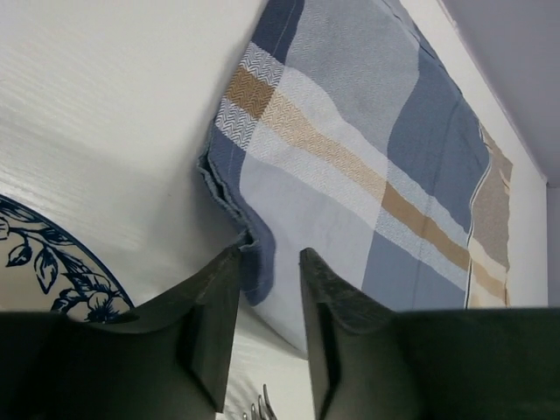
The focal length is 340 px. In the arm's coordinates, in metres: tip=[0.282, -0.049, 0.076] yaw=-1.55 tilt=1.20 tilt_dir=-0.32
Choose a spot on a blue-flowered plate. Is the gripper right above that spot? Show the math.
Blue-flowered plate: at (49, 273)
Going straight down, the gripper lands at: (199, 259)
Gap right in the image ~ -0.073 m
Gap up in the image ~ -0.008 m
Image right, in the arm's axes = (cos(yaw), sin(yaw)) = (cos(-1.55), sin(-1.55)) = (0.021, -1.000)
Image up, in the arm's axes = (-sin(yaw), cos(yaw)) = (1.000, 0.021)
Move = gap right * image right + gap up * image up = -0.073 * (0.021, -1.000) + (-0.008) * (1.000, 0.021) = (-0.010, 0.073) m
Goal = tip + move = (0.282, -0.049) + (-0.010, 0.073) = (0.272, 0.024) m
Distance to move = sqrt((-0.010)**2 + 0.073**2) = 0.074 m
Lined up (within 0.02 m)? 0.074 >= 0.02, so no
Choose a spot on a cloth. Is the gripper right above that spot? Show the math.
Cloth: at (346, 152)
Going straight down, the gripper lands at: (199, 259)
Gap right in the image ~ 0.136 m
Gap up in the image ~ 0.097 m
Image right, in the arm's axes = (cos(yaw), sin(yaw)) = (cos(-1.55), sin(-1.55)) = (0.021, -1.000)
Image up, in the arm's axes = (-sin(yaw), cos(yaw)) = (1.000, 0.021)
Move = gap right * image right + gap up * image up = 0.136 * (0.021, -1.000) + 0.097 * (1.000, 0.021) = (0.100, -0.134) m
Goal = tip + move = (0.282, -0.049) + (0.100, -0.134) = (0.382, -0.183) m
Distance to move = sqrt(0.100**2 + (-0.134)**2) = 0.167 m
Lined up (within 0.02 m)? 0.167 >= 0.02, so no
